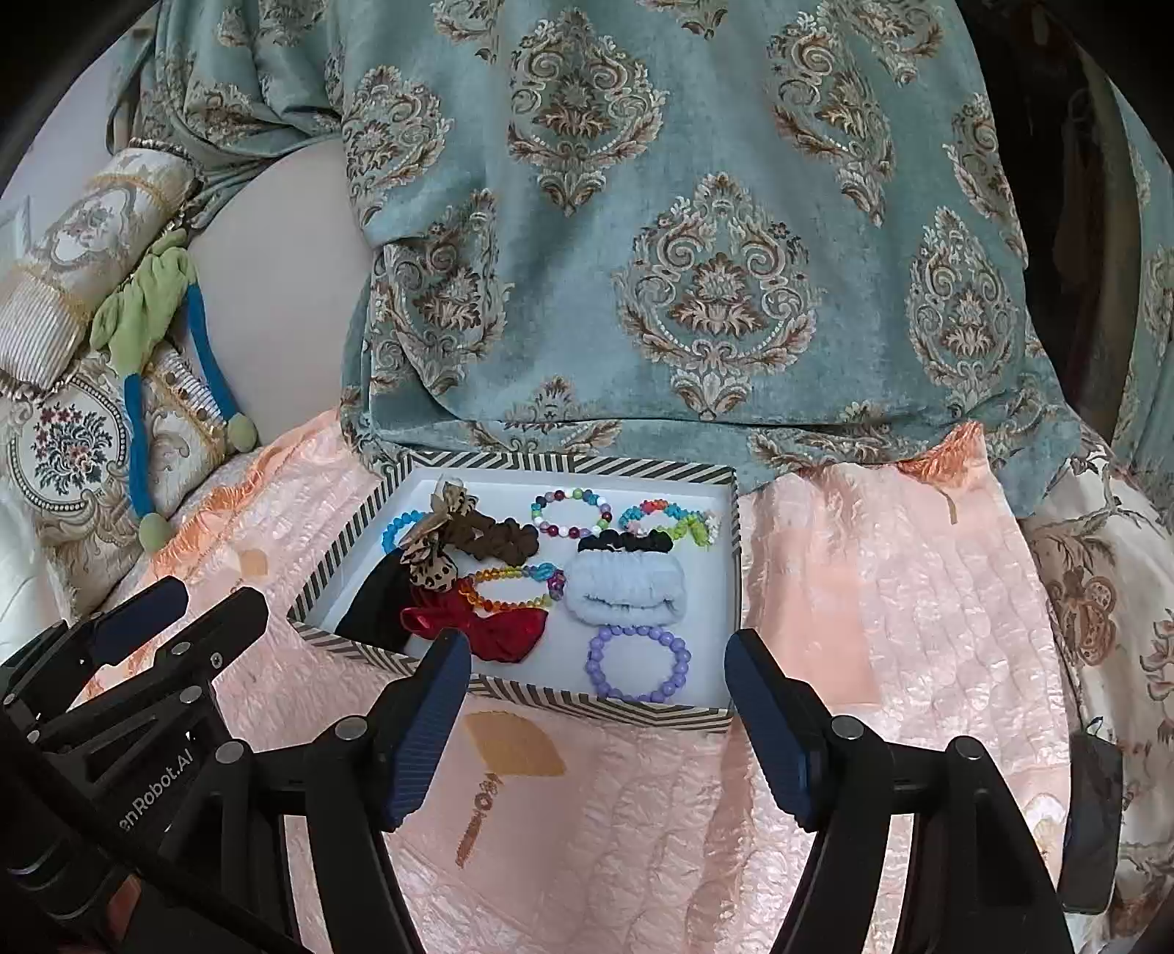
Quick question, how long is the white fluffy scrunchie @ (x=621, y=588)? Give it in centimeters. about 7.8cm
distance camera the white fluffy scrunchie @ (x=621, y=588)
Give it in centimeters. about 29.3cm
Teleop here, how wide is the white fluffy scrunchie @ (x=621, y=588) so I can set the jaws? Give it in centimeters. about 4.9cm
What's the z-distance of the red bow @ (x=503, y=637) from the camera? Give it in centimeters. about 29.2cm
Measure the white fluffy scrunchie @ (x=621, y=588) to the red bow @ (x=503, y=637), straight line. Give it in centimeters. about 8.5cm
